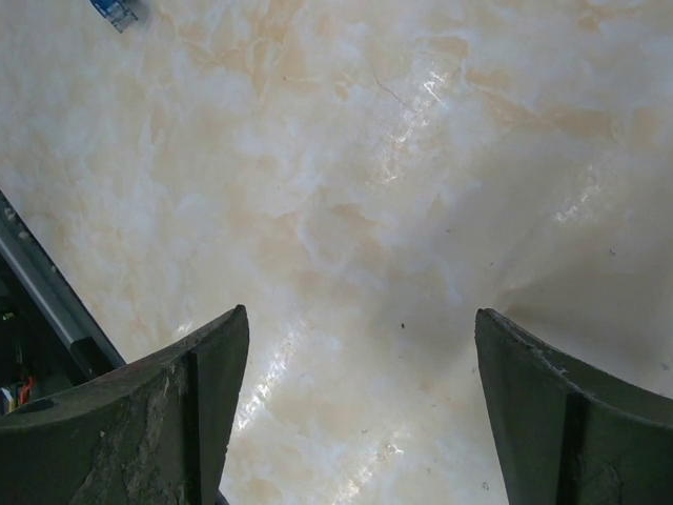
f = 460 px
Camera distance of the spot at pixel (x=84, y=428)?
Around 2.6in.

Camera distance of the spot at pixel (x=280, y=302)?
Around 8.2in.

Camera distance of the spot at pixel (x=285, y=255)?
Around 8.0in.

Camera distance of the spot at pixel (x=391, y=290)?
Around 6.8in.

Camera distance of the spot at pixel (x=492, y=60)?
Around 5.5in.

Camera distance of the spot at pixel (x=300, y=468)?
Around 8.5in.

